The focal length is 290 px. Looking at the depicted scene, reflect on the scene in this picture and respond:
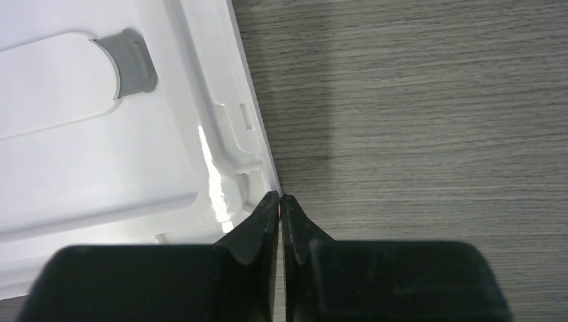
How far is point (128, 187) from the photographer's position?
0.524ft

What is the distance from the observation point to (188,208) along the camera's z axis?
0.158 metres

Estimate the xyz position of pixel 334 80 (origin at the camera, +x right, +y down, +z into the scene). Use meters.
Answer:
(0.024, -0.038, 0.137)

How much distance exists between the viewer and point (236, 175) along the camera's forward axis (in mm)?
153

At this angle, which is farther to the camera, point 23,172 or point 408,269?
point 23,172

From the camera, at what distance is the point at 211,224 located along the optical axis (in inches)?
6.33

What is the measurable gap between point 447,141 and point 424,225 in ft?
0.164

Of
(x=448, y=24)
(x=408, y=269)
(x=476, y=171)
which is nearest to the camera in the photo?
(x=408, y=269)

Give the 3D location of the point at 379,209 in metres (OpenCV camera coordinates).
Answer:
(0.053, 0.027, 0.161)

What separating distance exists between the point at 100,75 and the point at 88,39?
0.016 m

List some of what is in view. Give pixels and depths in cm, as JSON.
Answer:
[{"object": "white lid", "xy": [100, 153], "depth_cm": 15.4}]

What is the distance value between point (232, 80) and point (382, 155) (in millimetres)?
84

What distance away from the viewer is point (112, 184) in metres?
0.160

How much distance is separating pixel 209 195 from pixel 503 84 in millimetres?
154

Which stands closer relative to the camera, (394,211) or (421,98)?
(421,98)

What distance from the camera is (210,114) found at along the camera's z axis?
14.3cm

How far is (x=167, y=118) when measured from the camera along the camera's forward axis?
5.72 inches

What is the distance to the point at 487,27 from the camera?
0.126 meters
